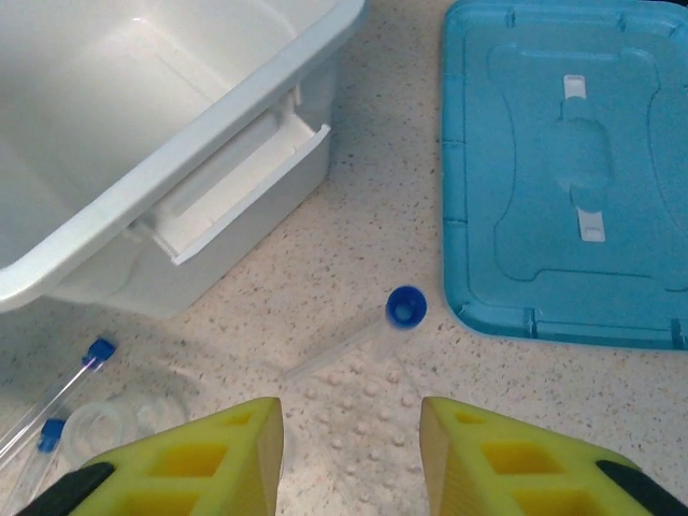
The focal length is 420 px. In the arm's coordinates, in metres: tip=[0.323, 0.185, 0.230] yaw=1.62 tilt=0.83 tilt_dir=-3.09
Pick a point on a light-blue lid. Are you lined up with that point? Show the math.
Light-blue lid: at (564, 91)
Where the gripper would land if it went straight down: (352, 422)
Offset right in the image ~ 0.198 m
Offset up in the image ~ 0.280 m
Image right, in the arm's axes = (cos(yaw), sin(yaw)) = (cos(1.62), sin(1.62)) = (-0.049, 0.999)
Image up, in the arm's axes = (-sin(yaw), cos(yaw)) = (-0.999, -0.049)
Move = offset right * image right + offset up * image up = 0.198 * (-0.049, 0.999) + 0.280 * (-0.999, -0.049) = (-0.289, 0.184) m
New position = tip + move = (0.323, 0.185) + (-0.289, 0.184) = (0.034, 0.369) m
Distance to move = sqrt((-0.289)**2 + 0.184**2) = 0.343 m
Lined up (within 0.02 m)? 0.343 >= 0.02, so no
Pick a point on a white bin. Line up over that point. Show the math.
White bin: at (120, 206)
Where the gripper would land if it went straight down: (352, 422)
Offset right in the image ~ -0.089 m
Offset up in the image ~ 0.079 m
Image right, in the arm's axes = (cos(yaw), sin(yaw)) = (cos(1.62), sin(1.62)) = (-0.049, 0.999)
Image up, in the arm's axes = (-sin(yaw), cos(yaw)) = (-0.999, -0.049)
Move = offset right * image right + offset up * image up = -0.089 * (-0.049, 0.999) + 0.079 * (-0.999, -0.049) = (-0.075, -0.093) m
New position = tip + move = (0.323, 0.185) + (-0.075, -0.093) = (0.248, 0.092) m
Distance to move = sqrt((-0.075)**2 + (-0.093)**2) = 0.119 m
Lined up already (within 0.02 m)? 0.119 >= 0.02, so no
